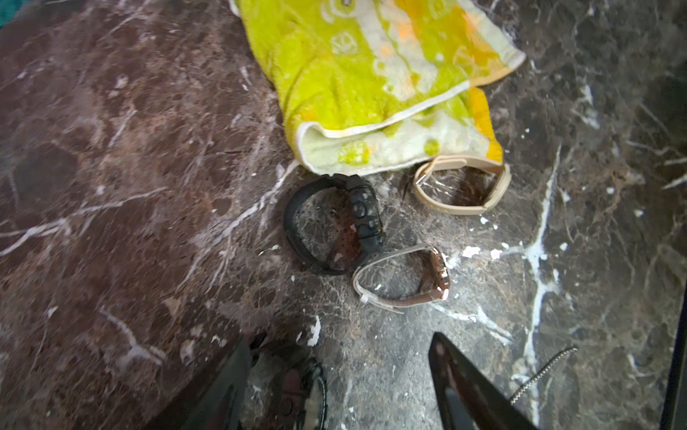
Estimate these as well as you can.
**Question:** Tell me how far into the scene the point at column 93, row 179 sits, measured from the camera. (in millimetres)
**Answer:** 227 millimeters.

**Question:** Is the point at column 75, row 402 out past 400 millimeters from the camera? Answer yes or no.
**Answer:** No.

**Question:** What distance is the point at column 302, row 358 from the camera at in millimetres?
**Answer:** 178 millimeters.

